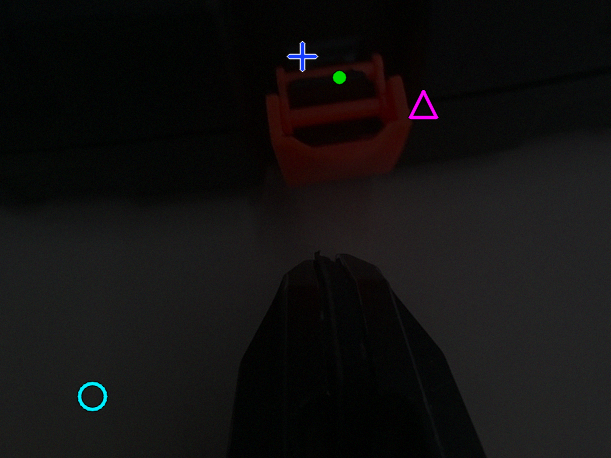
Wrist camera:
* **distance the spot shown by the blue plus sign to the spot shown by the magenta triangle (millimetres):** 30
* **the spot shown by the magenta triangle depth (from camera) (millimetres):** 88
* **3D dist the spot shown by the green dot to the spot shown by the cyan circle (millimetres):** 92
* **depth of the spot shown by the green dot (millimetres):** 78
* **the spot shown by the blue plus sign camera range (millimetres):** 81
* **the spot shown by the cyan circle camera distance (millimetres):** 88
